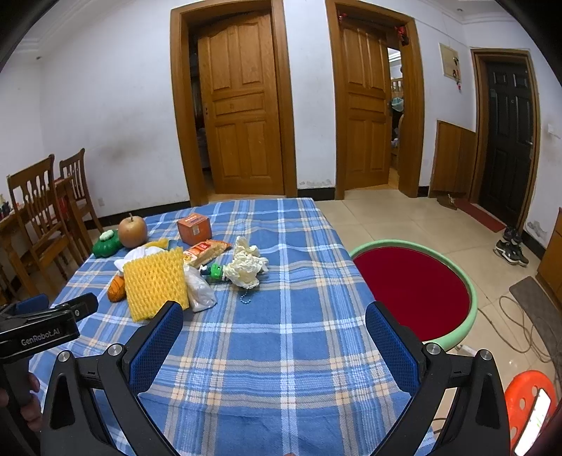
(1) How far back from the lens is the surface at <443, 225>?
A: 0.94 metres
B: 1.45 metres
Solution: B
(2) How far back from the lens is the surface at <438, 200>?
A: 3.16 metres
B: 1.87 metres
C: 1.11 metres
Solution: B
(3) How far back from the lens is the surface at <358, 110>?
A: 1.78 metres
B: 1.05 metres
Solution: A
(4) How far back from the lens is the surface at <252, 102>?
A: 3.05 metres
B: 1.72 metres
C: 0.55 metres
D: 0.97 metres
Solution: B
(5) How far back from the lens is the surface at <281, 230>?
A: 0.12 metres
B: 0.41 metres
C: 0.27 metres
D: 0.18 metres
Solution: B
(6) How far back from the lens is the surface at <162, 126>?
A: 2.99 metres
B: 1.50 metres
C: 0.38 metres
D: 0.75 metres
Solution: B
(7) Can you estimate how far the surface at <263, 240> is from the surface at <438, 200>?
A: 8.41 metres
B: 2.38 metres
C: 4.48 metres
Solution: B
